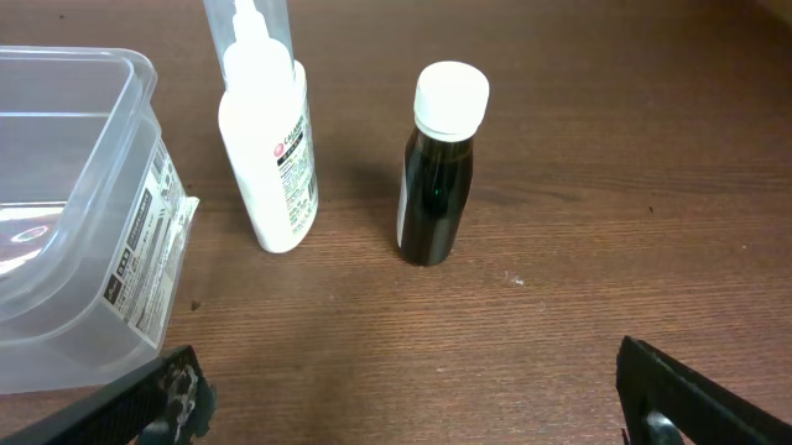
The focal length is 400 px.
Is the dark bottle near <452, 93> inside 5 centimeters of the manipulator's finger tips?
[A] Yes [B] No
B

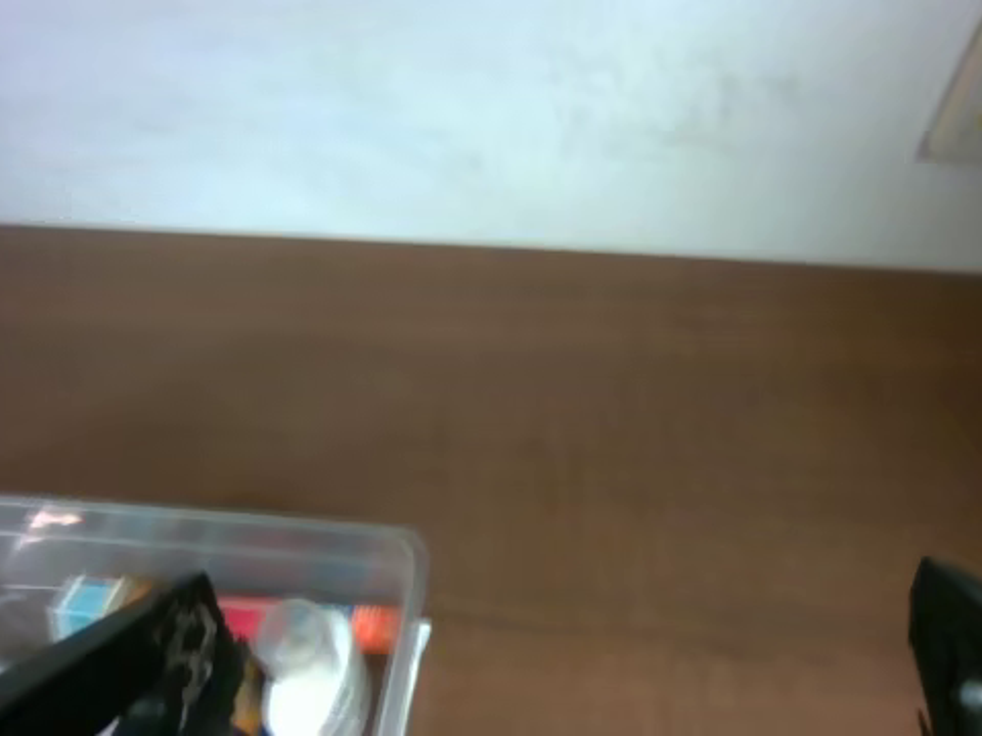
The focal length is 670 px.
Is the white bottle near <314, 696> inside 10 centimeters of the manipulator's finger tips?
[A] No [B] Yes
A

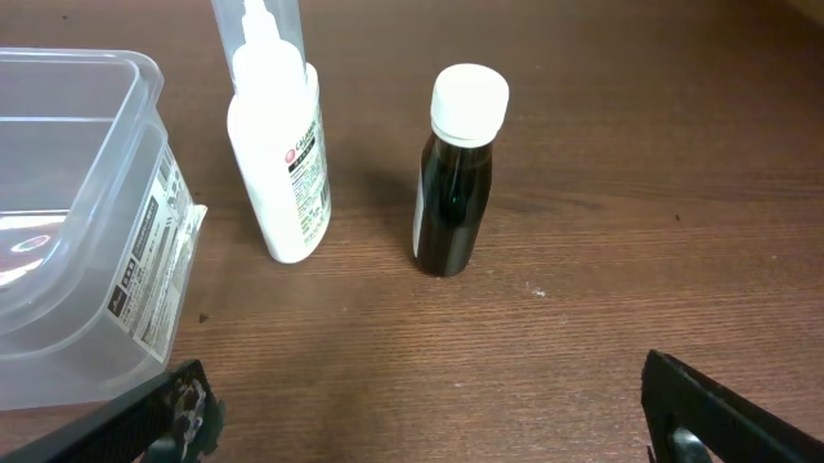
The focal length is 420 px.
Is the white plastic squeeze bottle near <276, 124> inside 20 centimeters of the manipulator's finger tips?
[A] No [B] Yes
B

